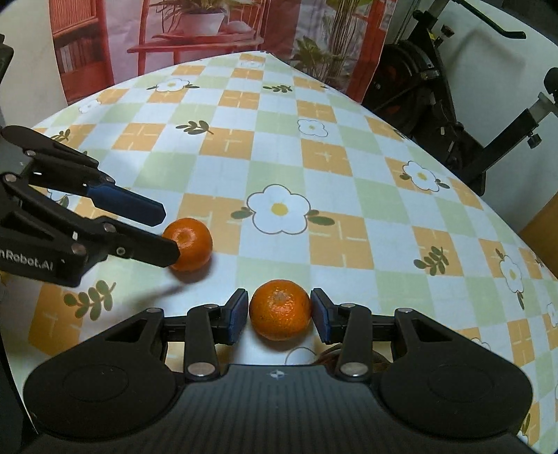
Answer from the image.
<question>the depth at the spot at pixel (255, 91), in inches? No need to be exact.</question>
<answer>Estimated at 14 in.</answer>
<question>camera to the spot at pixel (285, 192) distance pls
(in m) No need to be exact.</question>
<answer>0.23 m, roughly.</answer>
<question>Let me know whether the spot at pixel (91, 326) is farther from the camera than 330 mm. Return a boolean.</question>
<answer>False</answer>
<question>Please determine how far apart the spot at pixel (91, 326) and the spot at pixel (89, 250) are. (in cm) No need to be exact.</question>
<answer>8 cm or so.</answer>
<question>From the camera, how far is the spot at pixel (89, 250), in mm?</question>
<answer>93 mm.</answer>
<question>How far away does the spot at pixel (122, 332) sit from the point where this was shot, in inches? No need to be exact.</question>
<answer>The camera is 3 in from the spot at pixel (122, 332).</answer>
